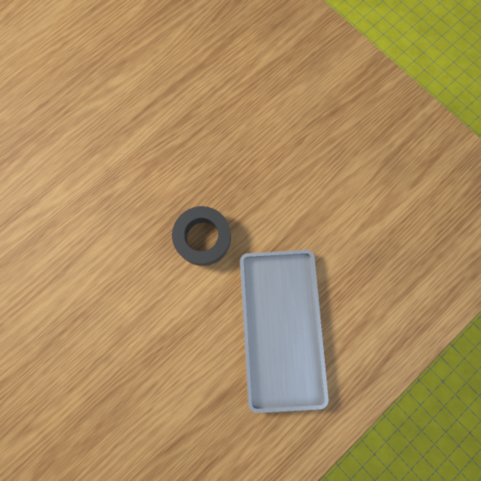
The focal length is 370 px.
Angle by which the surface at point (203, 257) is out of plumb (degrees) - 90 degrees
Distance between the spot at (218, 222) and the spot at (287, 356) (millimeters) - 139 millimeters
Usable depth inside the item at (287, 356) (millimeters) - 8 millimeters
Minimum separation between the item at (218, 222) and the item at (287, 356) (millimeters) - 15 millimeters
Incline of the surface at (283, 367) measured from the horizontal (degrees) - 0 degrees
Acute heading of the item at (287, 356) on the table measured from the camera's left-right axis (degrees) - 87 degrees
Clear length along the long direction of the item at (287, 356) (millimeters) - 135 millimeters
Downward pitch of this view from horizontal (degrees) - 79 degrees
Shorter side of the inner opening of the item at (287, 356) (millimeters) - 64 millimeters
